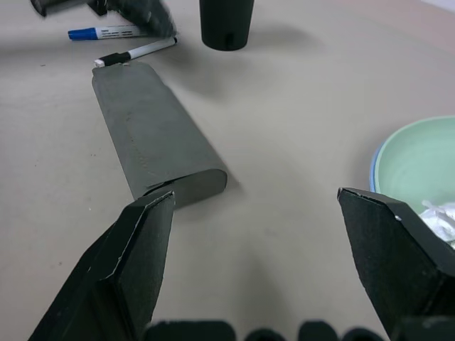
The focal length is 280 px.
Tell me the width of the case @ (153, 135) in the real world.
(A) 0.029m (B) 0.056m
(B) 0.056m
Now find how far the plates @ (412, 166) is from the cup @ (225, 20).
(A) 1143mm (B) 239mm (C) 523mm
(B) 239mm
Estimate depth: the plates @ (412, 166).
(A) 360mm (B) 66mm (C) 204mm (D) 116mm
(C) 204mm
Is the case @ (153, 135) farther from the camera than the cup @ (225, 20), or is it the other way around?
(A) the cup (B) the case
(A) the cup
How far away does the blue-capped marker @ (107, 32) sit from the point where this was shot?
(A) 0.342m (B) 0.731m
(A) 0.342m
